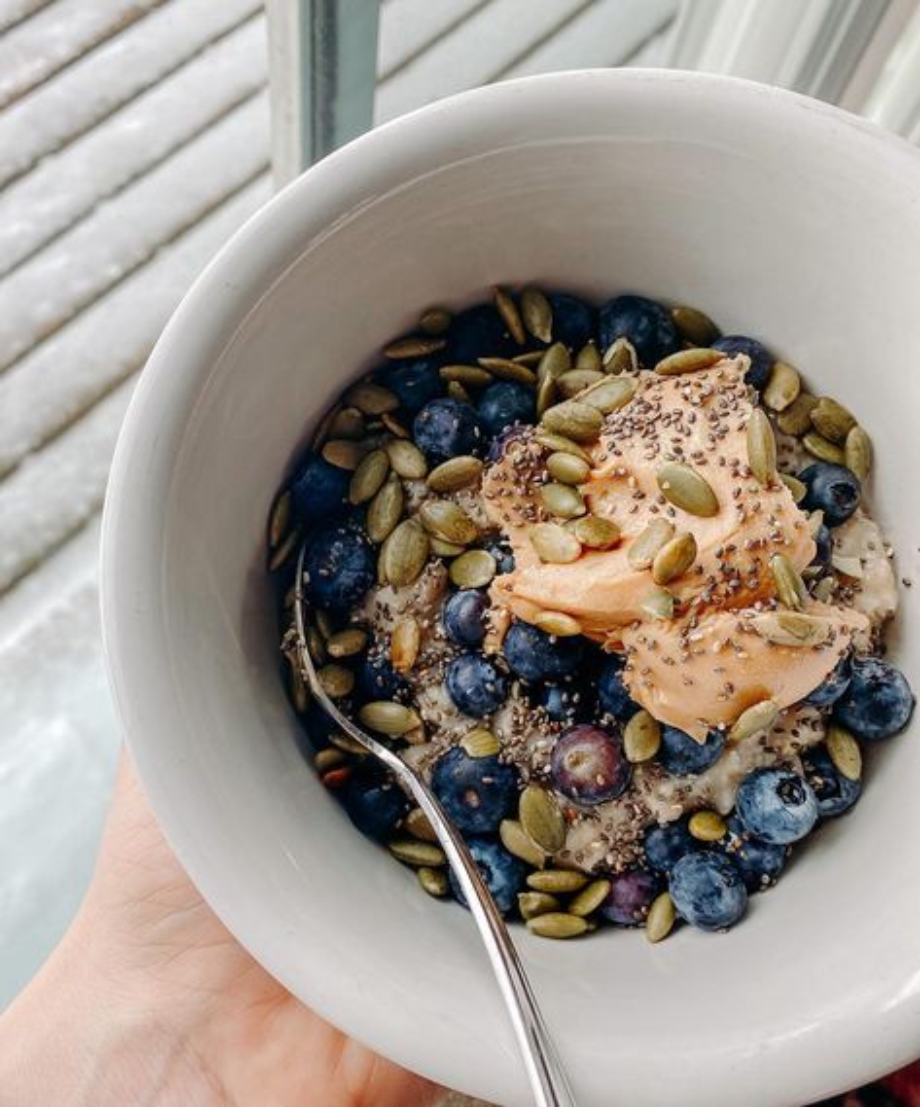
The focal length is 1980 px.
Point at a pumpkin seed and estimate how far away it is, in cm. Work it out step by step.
Position in the image: (761, 448)
Edges: (757, 407), (765, 487)
Span in the image = sqrt((765 - 757)^2 + (487 - 407)^2) = 80 px
True span ≈ 1.4 cm
Distance = focal length * true span / span in the image = 1980 * 1.4 / 80 = 34.6 cm
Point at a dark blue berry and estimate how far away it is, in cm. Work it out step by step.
Position in the image: (475, 790)
Edges: (440, 759), (506, 818)
Span in the image = sqrt((506 - 440)^2 + (818 - 759)^2) = 89 px
True span ≈ 1.6 cm
Distance = focal length * true span / span in the image = 1980 * 1.6 / 89 = 35.6 cm
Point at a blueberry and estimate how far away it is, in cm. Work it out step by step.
Position in the image: (339, 567)
Edges: (333, 609), (347, 524)
Span in the image = sqrt((347 - 333)^2 + (609 - 524)^2) = 86 px
True span ≈ 1.6 cm
Distance = focal length * true span / span in the image = 1980 * 1.6 / 86 = 36.8 cm
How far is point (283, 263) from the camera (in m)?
0.342
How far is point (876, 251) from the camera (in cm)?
35.2
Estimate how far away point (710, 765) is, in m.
0.354
